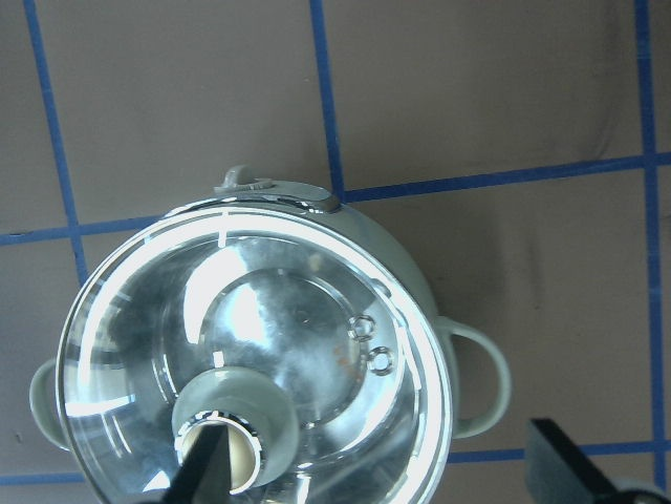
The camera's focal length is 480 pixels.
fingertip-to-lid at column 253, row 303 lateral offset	left 7.1 centimetres
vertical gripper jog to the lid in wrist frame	up 0.7 centimetres
